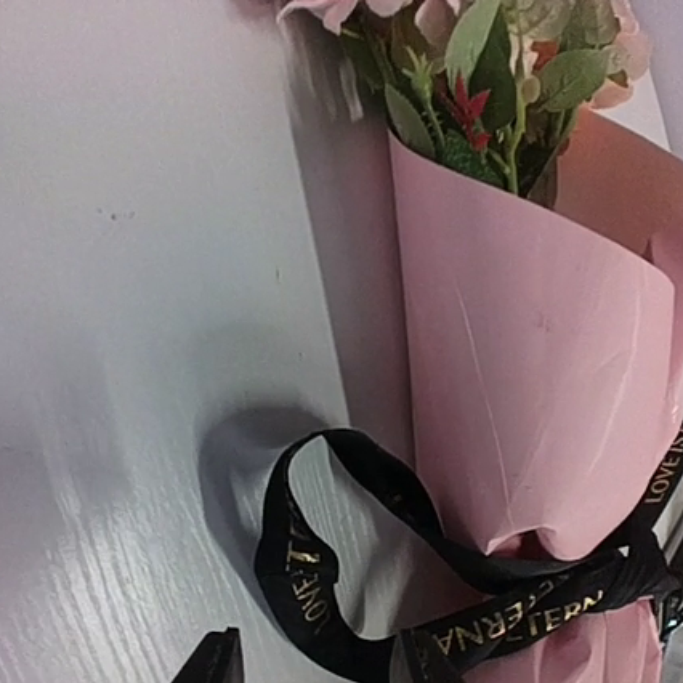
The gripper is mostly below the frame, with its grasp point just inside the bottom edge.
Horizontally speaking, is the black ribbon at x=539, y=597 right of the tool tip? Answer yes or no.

Yes.

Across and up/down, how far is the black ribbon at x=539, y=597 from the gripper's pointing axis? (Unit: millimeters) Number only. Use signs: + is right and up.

(80, -68)

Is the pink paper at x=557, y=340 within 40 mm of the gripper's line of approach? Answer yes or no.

No.

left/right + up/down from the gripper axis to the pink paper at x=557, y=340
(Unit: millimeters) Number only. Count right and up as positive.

(67, 32)

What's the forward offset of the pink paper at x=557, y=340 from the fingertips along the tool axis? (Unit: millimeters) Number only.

77

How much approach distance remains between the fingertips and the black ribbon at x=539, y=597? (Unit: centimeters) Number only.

6.8

